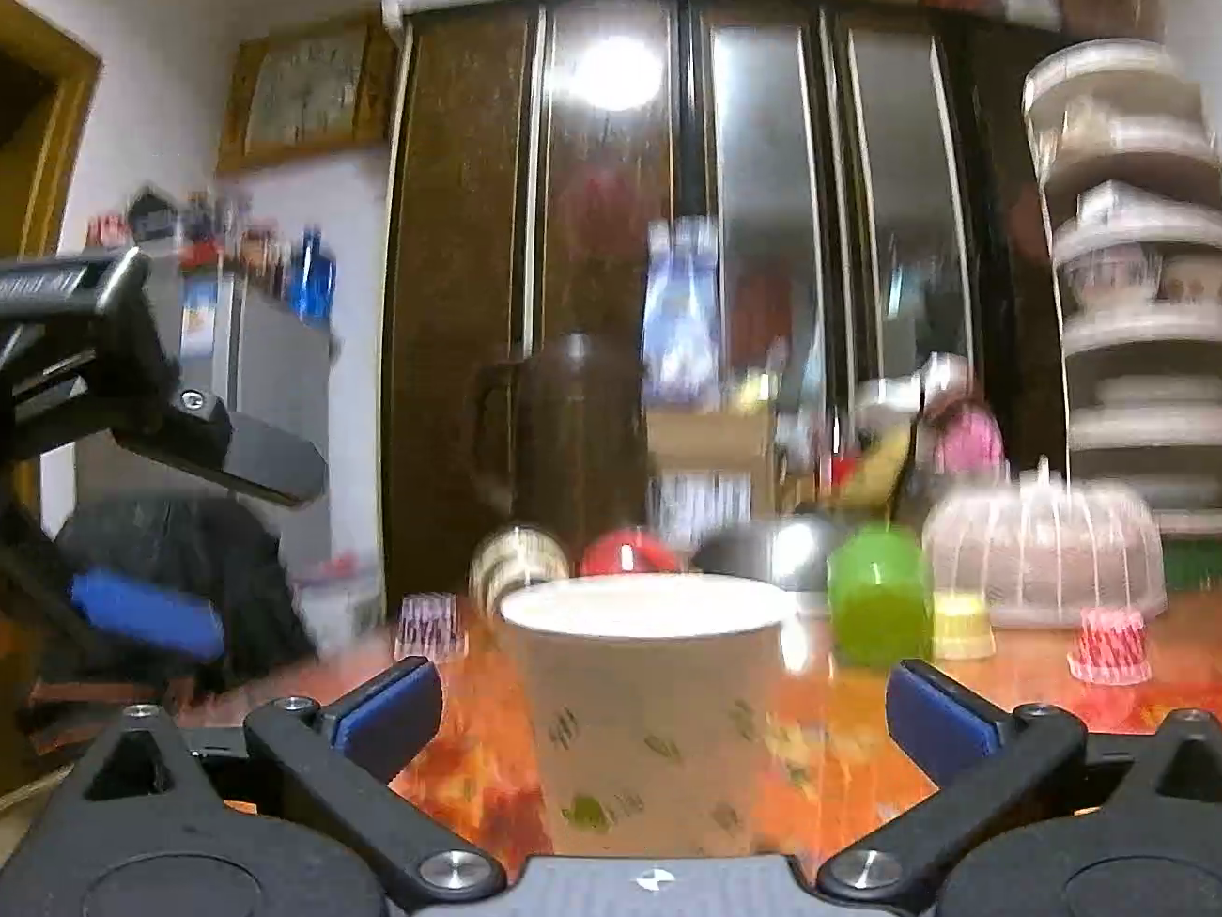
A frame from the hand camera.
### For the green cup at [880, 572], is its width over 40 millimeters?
yes

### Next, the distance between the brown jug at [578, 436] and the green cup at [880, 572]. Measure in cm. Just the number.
38.2

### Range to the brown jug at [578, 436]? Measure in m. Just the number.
0.689

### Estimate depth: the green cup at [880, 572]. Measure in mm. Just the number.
386

